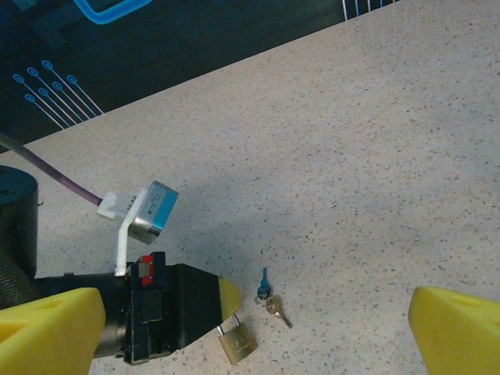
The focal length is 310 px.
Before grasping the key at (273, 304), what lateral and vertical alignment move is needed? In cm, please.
right: 1.8 cm, then down: 14.2 cm

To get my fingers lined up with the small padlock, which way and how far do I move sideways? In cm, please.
left: 1.2 cm

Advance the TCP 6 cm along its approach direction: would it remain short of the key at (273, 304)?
yes

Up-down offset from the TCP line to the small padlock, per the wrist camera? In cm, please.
down: 15.5 cm

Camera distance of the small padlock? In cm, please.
roughly 25.4 cm

